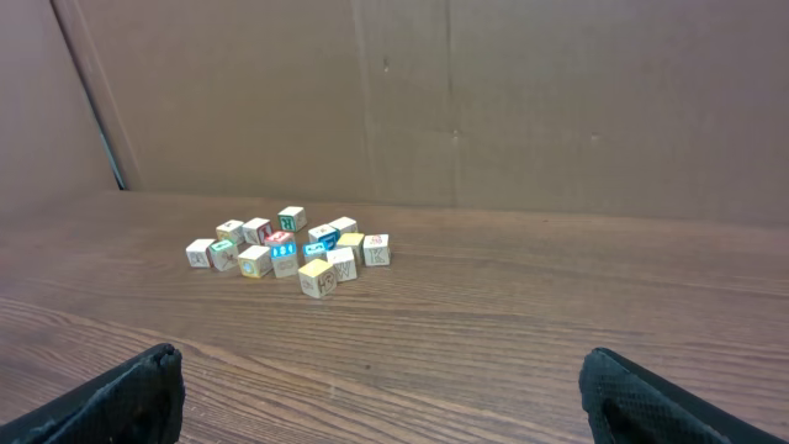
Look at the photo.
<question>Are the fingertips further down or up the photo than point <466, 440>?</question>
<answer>Up</answer>
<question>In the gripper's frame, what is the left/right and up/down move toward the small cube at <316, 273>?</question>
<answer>86mm to the left, then 171mm down</answer>
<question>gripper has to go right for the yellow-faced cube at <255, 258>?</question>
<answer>No</answer>
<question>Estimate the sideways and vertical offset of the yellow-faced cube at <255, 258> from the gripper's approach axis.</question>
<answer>172mm to the left, then 181mm down</answer>
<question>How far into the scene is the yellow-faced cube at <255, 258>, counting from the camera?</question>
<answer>502mm</answer>
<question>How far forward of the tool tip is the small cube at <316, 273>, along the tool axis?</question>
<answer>314mm</answer>
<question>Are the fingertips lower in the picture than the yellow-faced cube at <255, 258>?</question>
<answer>Yes</answer>
